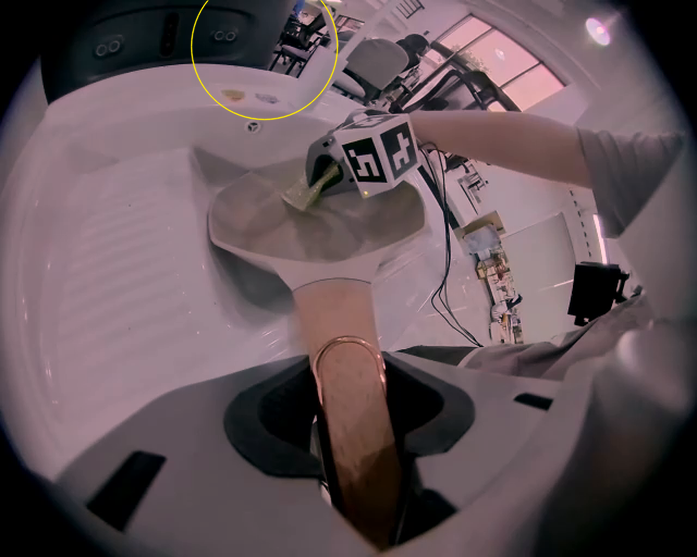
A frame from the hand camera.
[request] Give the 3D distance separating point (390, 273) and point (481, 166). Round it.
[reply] 381 centimetres
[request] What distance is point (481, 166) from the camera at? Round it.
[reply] 225 centimetres
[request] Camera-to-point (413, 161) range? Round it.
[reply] 16 centimetres
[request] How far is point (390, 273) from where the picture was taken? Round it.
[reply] 20 centimetres
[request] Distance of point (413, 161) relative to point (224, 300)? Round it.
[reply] 24 centimetres
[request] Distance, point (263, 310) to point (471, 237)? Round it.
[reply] 420 centimetres
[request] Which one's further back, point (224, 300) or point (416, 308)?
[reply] point (416, 308)
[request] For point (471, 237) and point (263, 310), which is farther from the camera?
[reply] point (471, 237)
